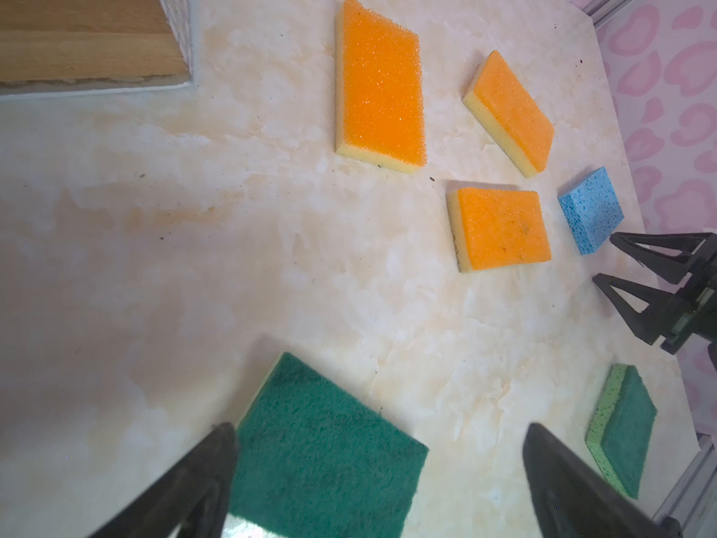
How close are the fingertips to the green sponge at (321, 443), distance-wise? Answer in cm. The straight-line distance between the gripper tips and the green sponge at (321, 443) is 8.5 centimetres.
